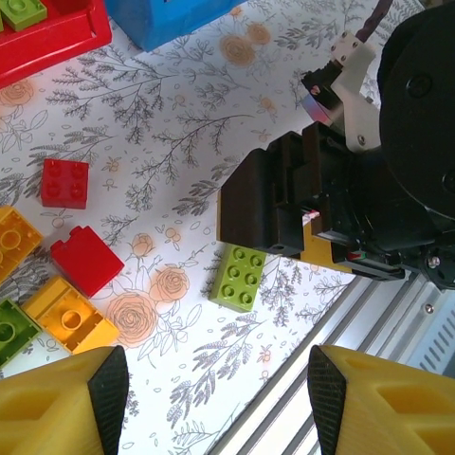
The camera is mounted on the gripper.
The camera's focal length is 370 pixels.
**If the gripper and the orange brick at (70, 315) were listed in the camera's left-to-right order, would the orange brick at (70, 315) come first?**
yes

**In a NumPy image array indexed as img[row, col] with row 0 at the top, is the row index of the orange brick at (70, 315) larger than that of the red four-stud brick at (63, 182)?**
yes

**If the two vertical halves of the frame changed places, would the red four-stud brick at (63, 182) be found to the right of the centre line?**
yes

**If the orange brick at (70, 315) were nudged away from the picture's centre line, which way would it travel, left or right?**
left

